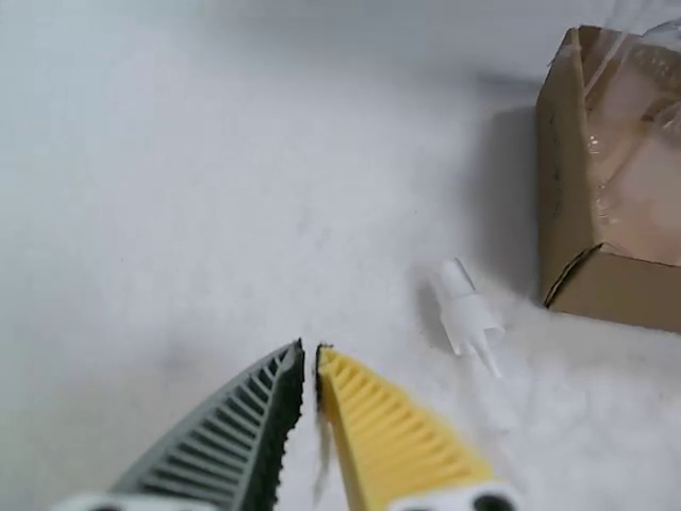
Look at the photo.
pixel 364,52 further than 57 centimetres from cam
Nope.
pixel 561,234 further than 10 centimetres from cam
Yep.
pixel 517,249 further than 20 centimetres from cam
Yep.
pixel 475,117 further than 14 centimetres from cam
Yep.
pixel 182,16 further than 17 centimetres from cam
Yep.
